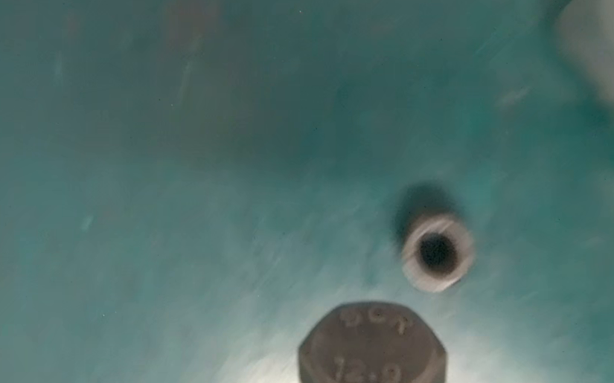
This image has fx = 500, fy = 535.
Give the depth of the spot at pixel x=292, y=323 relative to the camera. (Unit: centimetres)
17.0
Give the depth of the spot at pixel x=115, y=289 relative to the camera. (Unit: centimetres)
17.2
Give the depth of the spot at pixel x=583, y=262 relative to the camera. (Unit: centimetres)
16.2
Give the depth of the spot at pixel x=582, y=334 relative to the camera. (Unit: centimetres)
16.5
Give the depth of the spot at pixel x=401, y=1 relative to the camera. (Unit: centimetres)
15.5
